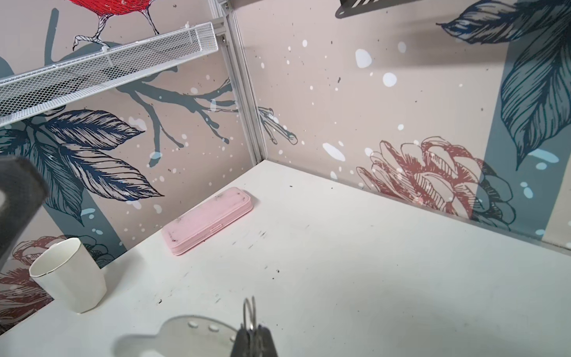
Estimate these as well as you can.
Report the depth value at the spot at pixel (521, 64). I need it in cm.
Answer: Around 38.3 centimeters.
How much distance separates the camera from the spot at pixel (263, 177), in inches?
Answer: Around 28.2 inches.
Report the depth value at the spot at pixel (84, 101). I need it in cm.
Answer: Around 50.7 centimeters.
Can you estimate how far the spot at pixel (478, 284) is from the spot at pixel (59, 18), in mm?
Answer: Around 795 millimeters.
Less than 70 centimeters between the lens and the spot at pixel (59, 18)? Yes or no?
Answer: Yes.
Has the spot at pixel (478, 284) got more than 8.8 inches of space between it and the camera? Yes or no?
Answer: Yes.
